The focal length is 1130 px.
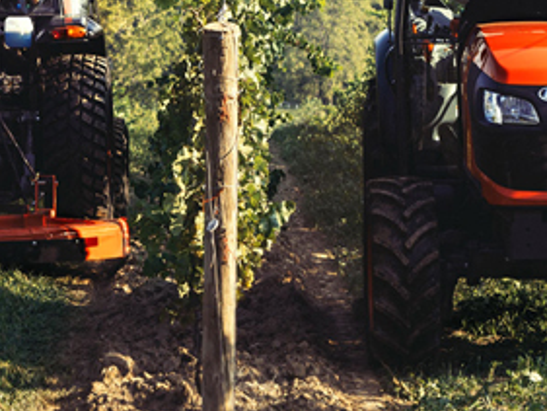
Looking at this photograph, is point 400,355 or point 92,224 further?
point 92,224

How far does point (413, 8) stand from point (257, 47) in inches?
110

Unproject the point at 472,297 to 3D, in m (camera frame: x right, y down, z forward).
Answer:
(1.26, 0.58, 7.25)

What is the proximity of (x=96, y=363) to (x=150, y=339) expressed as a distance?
54cm

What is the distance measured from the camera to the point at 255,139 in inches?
252

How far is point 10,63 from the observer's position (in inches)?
320

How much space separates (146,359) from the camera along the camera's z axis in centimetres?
600

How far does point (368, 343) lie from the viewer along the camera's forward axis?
19.2ft

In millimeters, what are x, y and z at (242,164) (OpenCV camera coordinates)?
(-167, -219, 6022)

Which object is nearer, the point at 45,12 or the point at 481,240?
the point at 481,240

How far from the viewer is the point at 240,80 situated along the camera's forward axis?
5934 mm

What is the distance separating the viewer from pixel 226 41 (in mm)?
3859

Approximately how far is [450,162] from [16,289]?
3017 mm

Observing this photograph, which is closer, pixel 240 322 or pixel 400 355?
pixel 400 355

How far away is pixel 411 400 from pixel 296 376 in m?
0.59

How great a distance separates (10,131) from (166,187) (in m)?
1.35

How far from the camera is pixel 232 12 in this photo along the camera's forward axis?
23.0 ft

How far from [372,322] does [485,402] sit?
0.74 metres

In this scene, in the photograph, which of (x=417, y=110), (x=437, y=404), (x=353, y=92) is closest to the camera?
(x=437, y=404)

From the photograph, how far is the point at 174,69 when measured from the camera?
7.38m

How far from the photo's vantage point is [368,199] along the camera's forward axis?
5739mm

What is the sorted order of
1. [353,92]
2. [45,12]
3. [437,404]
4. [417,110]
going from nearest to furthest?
[437,404], [417,110], [45,12], [353,92]

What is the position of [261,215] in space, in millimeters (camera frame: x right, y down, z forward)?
(-66, 53, 6262)
